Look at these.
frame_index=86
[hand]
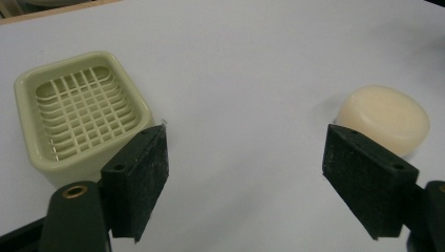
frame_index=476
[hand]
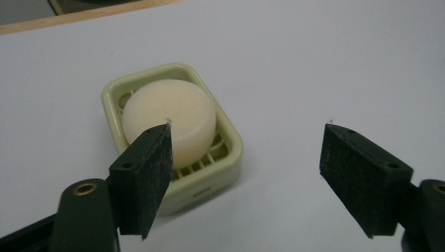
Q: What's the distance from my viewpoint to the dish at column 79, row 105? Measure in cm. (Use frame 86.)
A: 20.6
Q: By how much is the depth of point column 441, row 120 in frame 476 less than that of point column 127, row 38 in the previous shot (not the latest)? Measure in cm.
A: 6.4
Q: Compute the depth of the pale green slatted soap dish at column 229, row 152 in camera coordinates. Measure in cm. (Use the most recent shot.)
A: 17.2
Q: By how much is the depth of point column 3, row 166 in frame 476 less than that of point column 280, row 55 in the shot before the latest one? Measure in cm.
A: 10.3
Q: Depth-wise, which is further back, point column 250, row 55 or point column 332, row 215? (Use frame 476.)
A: point column 250, row 55
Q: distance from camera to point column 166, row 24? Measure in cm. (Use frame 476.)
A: 31.8
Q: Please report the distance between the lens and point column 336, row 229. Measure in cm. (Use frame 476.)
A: 16.7
